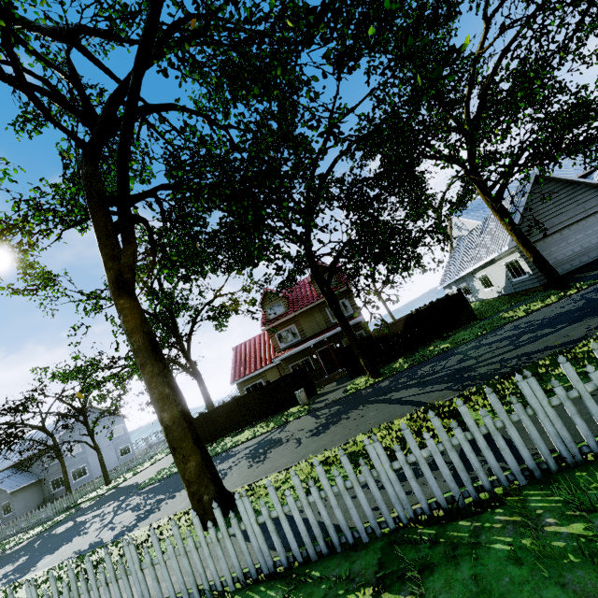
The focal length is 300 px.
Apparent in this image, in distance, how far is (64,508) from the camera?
2417 centimetres

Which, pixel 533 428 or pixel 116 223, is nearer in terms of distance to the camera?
pixel 533 428

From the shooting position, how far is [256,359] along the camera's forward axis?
91.5ft

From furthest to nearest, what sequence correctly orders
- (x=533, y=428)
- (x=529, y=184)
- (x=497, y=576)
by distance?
(x=529, y=184) → (x=533, y=428) → (x=497, y=576)

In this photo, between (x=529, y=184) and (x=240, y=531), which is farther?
(x=529, y=184)

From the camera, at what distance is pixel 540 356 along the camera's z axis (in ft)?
25.5

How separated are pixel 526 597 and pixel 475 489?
1.38 metres

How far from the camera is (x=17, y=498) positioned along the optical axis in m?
32.8

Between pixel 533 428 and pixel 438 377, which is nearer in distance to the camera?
pixel 533 428

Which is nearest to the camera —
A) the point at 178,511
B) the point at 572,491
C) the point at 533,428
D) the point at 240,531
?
the point at 572,491

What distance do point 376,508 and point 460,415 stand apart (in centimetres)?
302

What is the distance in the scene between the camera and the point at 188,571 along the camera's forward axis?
167 inches

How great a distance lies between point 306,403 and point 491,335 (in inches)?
403

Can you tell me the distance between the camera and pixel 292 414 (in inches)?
639

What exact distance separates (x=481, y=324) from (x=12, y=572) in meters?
23.5

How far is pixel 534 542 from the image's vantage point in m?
2.61

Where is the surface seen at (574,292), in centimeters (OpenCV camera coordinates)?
(1237, -27, 1345)

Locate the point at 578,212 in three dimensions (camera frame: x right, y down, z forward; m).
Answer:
(16.44, -5.08, 17.56)

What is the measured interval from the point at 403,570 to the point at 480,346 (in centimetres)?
1095

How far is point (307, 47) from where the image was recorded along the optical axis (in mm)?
5953

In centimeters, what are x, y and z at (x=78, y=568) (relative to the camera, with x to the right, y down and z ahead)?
(-602, 737, 818)

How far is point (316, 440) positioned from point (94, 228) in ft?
30.3

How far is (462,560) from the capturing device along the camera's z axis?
9.30ft
